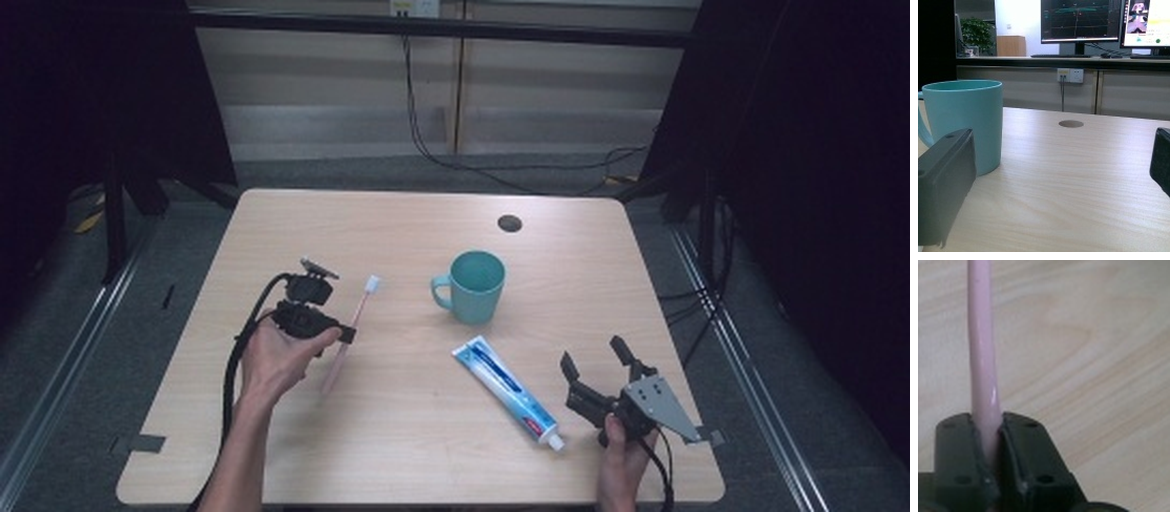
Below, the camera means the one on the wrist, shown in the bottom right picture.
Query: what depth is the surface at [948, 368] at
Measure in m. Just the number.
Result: 0.17
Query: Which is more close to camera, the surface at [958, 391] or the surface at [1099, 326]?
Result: surface at [958, 391]
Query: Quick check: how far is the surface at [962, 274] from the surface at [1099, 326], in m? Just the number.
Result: 0.07
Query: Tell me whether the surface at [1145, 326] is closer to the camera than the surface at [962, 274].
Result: no
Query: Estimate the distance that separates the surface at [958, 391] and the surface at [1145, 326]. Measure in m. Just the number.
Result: 0.10
